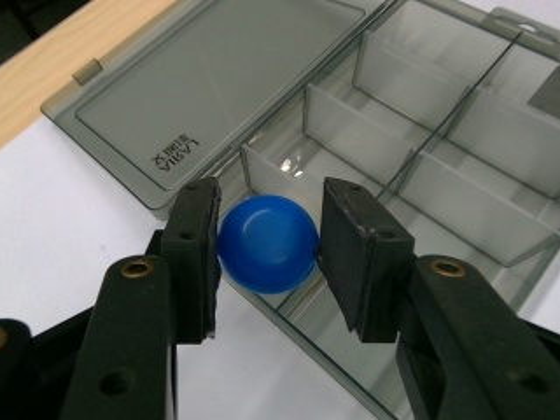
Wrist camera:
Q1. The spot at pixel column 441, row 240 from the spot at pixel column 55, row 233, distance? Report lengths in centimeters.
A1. 21 centimetres

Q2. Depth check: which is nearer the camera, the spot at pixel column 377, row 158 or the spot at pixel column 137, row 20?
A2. the spot at pixel column 377, row 158

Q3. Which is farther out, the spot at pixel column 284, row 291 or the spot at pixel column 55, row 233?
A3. the spot at pixel column 55, row 233

